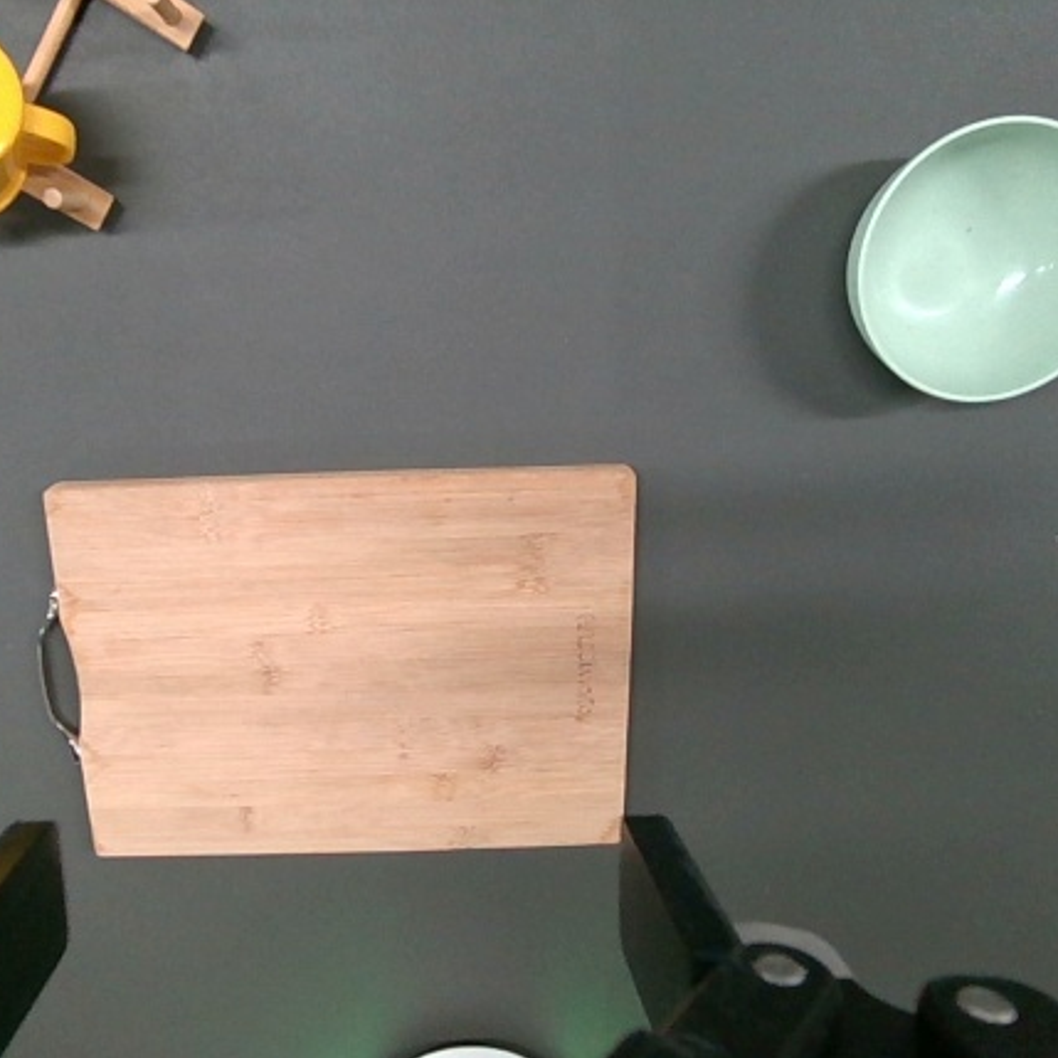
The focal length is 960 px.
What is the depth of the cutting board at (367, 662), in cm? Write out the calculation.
True size ≈ 32.7 cm
Edge pixels: (75, 671), (629, 654)
Apparent size = √((629 - 75)² + (671 - 654)²) = 554 px
Distance from the camera = focal length · true size / apparent size = 960 · 32.7 / 554 = 56.7 cm
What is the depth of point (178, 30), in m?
0.468
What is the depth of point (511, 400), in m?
0.531
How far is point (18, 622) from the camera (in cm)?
56.5
